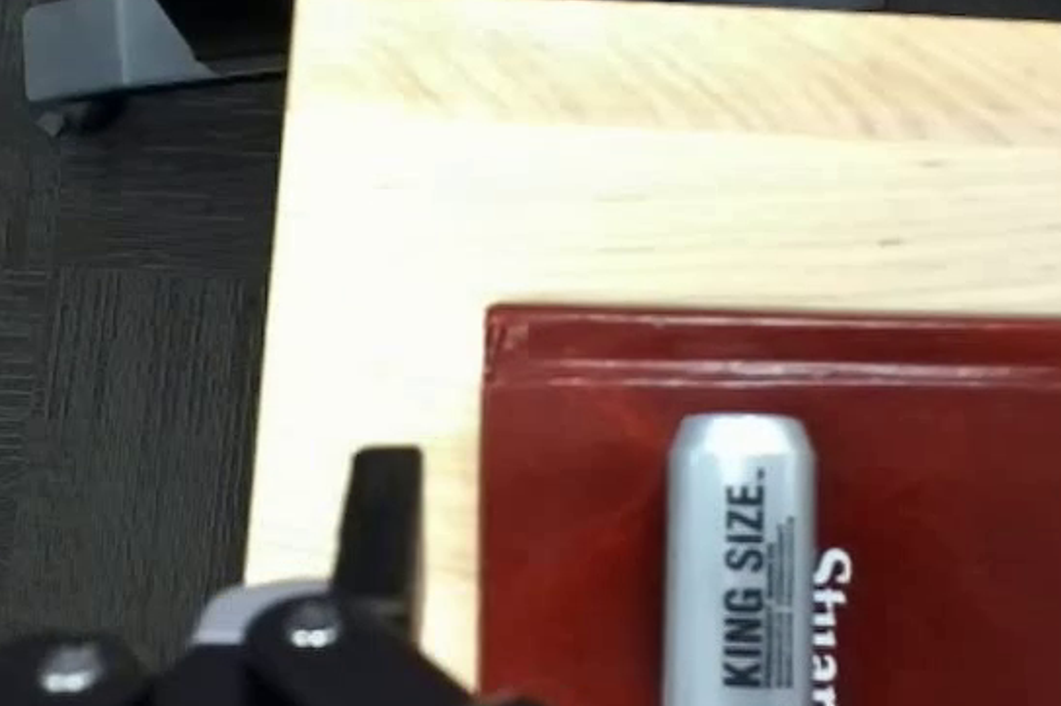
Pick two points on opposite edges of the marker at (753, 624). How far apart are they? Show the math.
Actual span ≈ 2.0 cm
Edge pixels: (666, 624), (810, 624)
Span in pixels = 810 - 666 = 144 px
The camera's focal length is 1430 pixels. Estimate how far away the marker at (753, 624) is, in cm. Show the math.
Distance from the camera = focal length * actual span / span in pixels = 1430 * 2.0 / 144 = 19.9 cm
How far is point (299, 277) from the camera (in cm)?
26.2
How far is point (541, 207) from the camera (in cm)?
26.2
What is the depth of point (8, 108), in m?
1.162
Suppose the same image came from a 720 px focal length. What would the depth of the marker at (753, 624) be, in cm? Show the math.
Distance from the camera = focal length * actual span / span in pixels = 720 * 2.0 / 144 = 10.0 cm
